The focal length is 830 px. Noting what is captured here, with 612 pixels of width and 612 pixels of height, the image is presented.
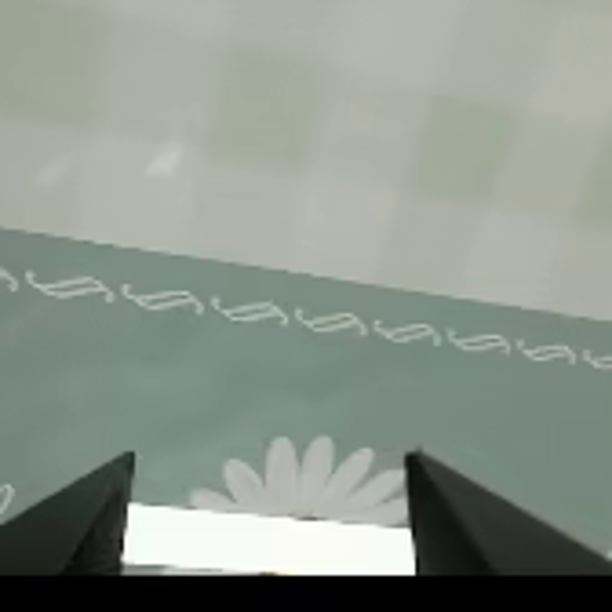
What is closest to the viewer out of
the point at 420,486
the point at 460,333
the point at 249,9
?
the point at 420,486

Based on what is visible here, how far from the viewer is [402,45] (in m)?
0.31

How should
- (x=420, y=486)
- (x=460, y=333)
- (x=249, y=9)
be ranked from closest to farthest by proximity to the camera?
(x=420, y=486), (x=249, y=9), (x=460, y=333)

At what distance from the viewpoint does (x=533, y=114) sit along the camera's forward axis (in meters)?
0.34

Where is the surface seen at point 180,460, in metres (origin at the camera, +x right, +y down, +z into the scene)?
(-0.054, 0.067, 0.358)

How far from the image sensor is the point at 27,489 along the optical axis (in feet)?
1.12

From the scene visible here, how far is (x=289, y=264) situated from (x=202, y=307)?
0.04 metres

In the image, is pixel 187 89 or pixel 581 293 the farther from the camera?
pixel 581 293

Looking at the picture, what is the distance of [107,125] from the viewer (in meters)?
0.29

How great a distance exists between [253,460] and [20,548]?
235 mm

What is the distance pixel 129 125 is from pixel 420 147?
0.369 ft

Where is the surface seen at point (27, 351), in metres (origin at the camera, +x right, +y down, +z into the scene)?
(-0.108, 0.018, 0.317)

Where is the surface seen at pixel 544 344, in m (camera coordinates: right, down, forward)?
(0.109, 0.018, 0.388)

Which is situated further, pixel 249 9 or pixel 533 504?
pixel 533 504

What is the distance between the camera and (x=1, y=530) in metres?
0.14

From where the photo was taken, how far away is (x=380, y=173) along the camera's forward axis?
1.076 ft

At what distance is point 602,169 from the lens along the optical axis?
0.36m

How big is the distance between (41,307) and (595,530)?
308 mm

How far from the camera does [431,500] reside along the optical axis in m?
0.18

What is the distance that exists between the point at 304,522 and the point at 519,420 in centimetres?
11.3

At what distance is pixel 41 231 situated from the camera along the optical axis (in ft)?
0.98

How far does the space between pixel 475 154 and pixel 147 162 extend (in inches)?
5.11
